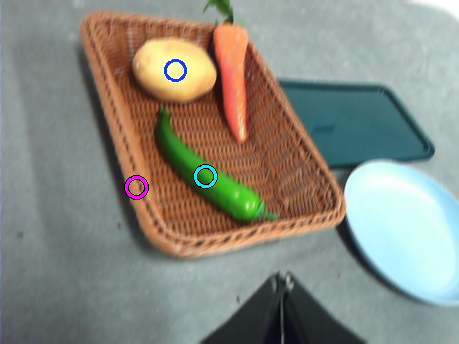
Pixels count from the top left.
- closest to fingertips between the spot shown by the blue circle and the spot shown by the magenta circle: The spot shown by the magenta circle.
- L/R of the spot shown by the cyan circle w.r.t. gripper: Left.
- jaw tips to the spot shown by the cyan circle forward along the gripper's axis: 23.9 cm.
